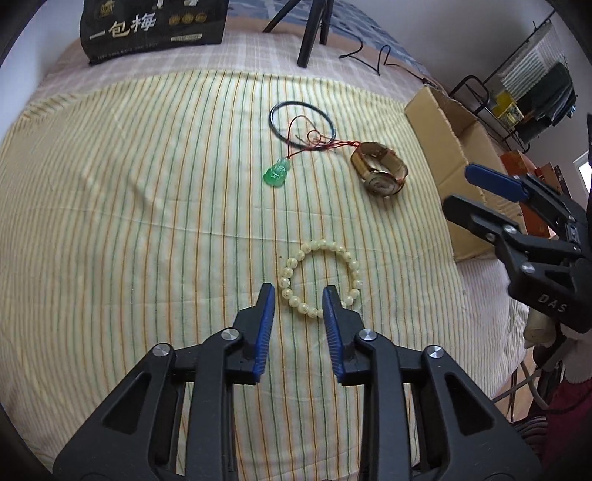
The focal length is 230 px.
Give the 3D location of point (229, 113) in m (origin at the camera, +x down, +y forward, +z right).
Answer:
(-0.115, 0.190, -0.064)

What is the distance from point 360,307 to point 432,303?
0.291 feet

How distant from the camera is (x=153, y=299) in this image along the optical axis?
124mm

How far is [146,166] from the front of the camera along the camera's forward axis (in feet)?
0.487

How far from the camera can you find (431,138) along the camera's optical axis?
0.245 m

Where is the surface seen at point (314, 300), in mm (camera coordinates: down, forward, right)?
(47, 157, 13)

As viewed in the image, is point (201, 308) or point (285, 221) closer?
point (201, 308)

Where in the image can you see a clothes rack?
[533, 92]

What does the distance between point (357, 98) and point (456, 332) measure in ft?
1.025

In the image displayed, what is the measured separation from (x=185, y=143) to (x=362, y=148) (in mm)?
166

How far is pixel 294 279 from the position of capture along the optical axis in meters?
0.158

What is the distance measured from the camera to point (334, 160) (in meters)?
0.206

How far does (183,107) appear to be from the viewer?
0.580 feet

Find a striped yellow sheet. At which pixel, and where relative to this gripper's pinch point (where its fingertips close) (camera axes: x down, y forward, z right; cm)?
(148,192), offset (-6.6, 1.3, -11.1)

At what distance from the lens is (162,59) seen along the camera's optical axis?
0.646 ft

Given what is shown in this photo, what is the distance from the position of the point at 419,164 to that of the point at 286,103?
17.9 cm

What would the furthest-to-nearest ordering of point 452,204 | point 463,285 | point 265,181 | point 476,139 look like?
point 476,139, point 463,285, point 265,181, point 452,204

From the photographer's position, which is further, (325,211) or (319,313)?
(325,211)

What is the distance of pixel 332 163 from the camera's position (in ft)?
0.667
